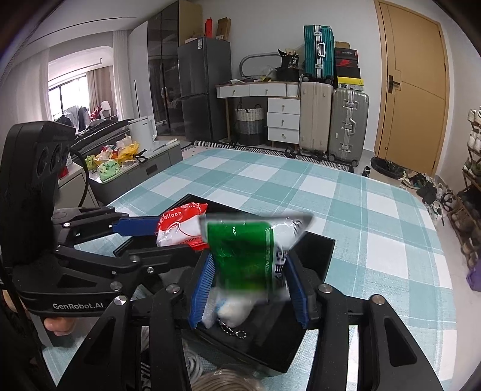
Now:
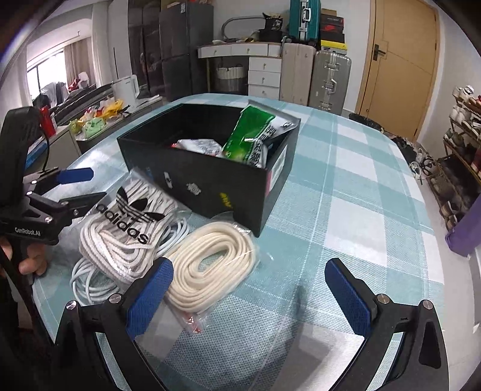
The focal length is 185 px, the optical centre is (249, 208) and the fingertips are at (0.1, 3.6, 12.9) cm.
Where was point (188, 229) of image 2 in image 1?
[201, 368]
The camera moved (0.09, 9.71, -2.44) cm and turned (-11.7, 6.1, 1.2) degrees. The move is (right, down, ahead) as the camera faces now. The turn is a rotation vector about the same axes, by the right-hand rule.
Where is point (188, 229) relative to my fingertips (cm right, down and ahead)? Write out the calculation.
In image 1: (201, 368)
Lens distortion: too large to triangulate
Depth ≈ 15.7 cm
Right of the camera ≈ -5.5 cm
Down from the camera ≈ 1.9 cm
From the fingertips = (right, down, depth) − fingertips = (-5.5, 1.9, 15.7) − (0.1, 3.6, 12.9) = (-5.6, -1.7, 2.8) cm
Would the fingertips close on that exact spot? no
